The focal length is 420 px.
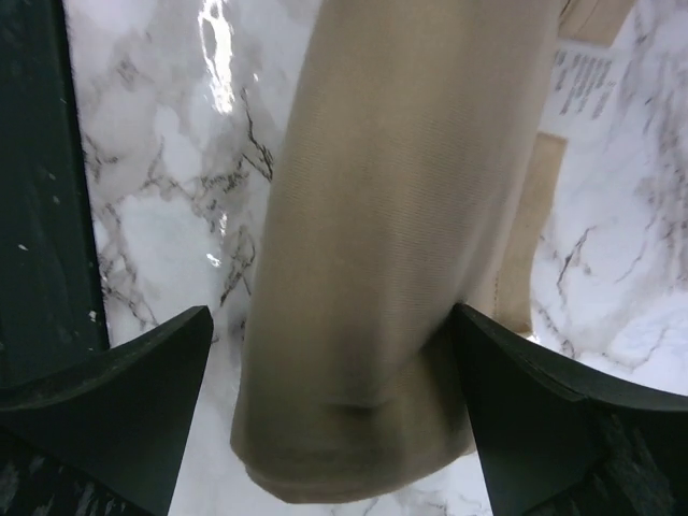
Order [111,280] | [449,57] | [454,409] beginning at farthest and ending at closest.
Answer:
[111,280] > [454,409] > [449,57]

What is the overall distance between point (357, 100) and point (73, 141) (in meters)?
0.118

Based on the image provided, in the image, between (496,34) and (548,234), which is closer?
(496,34)

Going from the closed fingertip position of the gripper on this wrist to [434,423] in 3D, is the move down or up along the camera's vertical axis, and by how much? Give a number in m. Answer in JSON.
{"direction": "down", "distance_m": 0.034}

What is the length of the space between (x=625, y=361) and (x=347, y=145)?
0.540 feet

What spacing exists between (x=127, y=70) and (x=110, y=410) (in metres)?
0.122

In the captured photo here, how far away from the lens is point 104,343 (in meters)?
0.175

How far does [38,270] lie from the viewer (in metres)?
0.167

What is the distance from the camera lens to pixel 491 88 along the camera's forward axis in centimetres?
10.6

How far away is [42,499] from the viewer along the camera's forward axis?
70 millimetres

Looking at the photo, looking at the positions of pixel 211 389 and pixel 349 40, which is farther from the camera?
pixel 211 389

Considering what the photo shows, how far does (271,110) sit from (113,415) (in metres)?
0.113

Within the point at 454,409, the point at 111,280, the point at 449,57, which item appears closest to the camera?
the point at 449,57

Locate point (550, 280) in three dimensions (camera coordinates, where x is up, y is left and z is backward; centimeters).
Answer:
(-0.8, -8.5, -17.5)

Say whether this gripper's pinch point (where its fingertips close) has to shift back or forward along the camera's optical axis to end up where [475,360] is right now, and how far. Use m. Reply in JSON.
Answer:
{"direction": "back", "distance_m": 0.023}

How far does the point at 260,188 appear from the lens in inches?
6.38

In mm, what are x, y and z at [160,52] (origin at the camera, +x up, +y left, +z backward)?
(74, 67, -149)

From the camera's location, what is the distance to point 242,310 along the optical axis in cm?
17.3

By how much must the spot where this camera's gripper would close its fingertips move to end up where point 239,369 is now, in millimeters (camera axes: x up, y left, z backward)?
(-27, 40, -31)

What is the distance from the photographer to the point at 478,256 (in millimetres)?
133

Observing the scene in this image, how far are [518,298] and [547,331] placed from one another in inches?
0.87

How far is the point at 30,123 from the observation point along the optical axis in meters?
0.154

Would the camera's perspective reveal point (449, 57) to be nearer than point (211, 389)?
Yes

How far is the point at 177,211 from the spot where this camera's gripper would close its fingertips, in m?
0.072

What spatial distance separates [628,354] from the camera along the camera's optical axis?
185mm

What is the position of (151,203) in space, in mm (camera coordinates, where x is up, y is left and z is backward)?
(22, 76, -162)

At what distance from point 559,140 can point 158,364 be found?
15.8 centimetres
